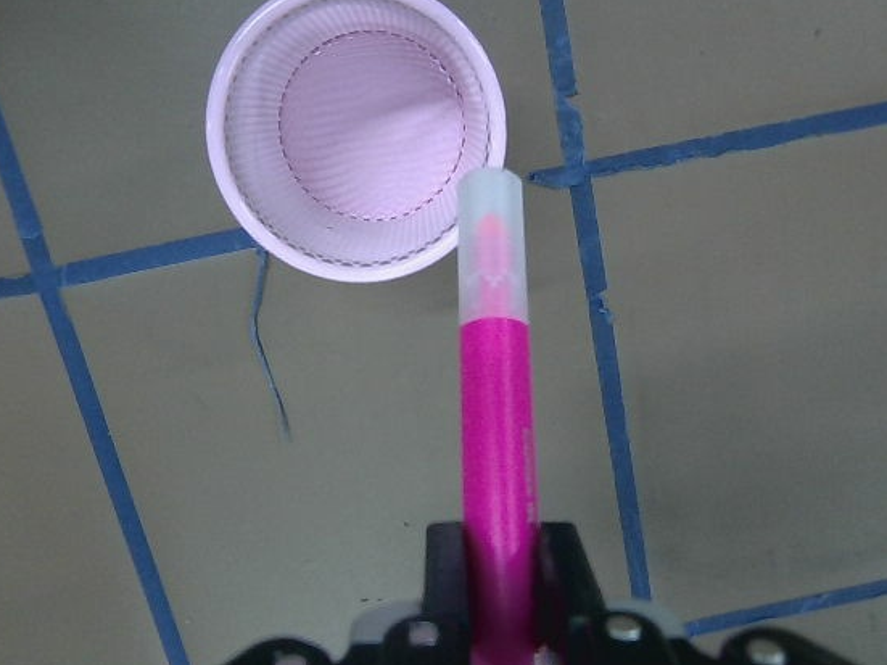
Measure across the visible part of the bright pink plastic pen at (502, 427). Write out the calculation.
Actual span ≈ 1.5 cm
Opposite edges: (461, 429), (534, 427)
Apparent span = √((534 − 461)² + (429 − 427)²) = 73 px
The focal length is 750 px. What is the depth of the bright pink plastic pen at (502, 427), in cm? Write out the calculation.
Distance = focal length × actual span ÷ apparent span = 750 × 1.5 ÷ 73 = 15.4 cm
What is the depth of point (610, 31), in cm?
31.3
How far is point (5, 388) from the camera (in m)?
0.341
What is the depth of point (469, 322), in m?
0.166
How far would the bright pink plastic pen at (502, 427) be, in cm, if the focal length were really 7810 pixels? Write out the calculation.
Distance = focal length × actual span ÷ apparent span = 7810 × 1.5 ÷ 73 = 160.5 cm
